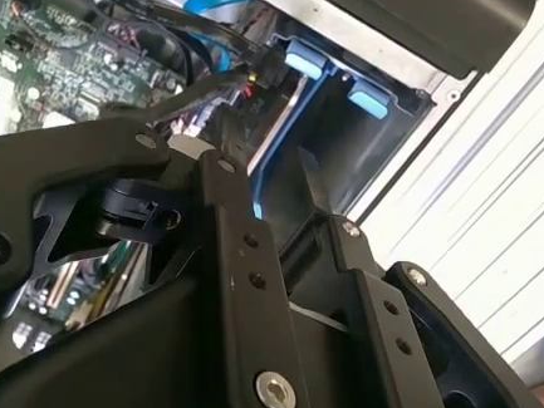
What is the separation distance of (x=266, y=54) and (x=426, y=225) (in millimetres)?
272

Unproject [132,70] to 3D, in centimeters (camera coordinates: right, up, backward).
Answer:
(-9.8, 9.4, -33.9)

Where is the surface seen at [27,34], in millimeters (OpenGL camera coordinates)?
(-171, 118, -330)

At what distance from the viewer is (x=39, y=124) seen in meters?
0.364

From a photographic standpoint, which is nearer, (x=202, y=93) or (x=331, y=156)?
(x=202, y=93)

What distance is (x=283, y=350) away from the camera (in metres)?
0.076

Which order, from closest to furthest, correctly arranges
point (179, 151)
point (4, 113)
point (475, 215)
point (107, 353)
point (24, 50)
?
point (107, 353)
point (179, 151)
point (24, 50)
point (4, 113)
point (475, 215)

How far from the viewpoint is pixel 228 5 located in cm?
24.0

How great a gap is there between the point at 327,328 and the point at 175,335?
1.24 inches

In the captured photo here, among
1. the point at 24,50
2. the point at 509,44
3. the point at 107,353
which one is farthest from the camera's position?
the point at 24,50

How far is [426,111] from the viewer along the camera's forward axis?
197 mm

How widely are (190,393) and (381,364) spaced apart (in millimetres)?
32

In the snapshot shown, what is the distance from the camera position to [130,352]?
7.2 cm

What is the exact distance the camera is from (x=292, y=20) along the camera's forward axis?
0.195 meters

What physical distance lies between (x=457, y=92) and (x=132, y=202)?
135mm

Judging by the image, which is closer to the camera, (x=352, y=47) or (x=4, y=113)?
(x=352, y=47)

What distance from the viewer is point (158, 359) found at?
0.242 feet

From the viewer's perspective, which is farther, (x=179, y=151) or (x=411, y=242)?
(x=411, y=242)

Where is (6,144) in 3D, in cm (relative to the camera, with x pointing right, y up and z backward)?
(-4.8, 1.1, -8.6)

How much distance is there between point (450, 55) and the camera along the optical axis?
178 mm

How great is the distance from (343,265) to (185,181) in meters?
0.040

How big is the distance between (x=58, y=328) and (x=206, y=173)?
41.8 cm

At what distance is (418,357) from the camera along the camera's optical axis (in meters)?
0.090
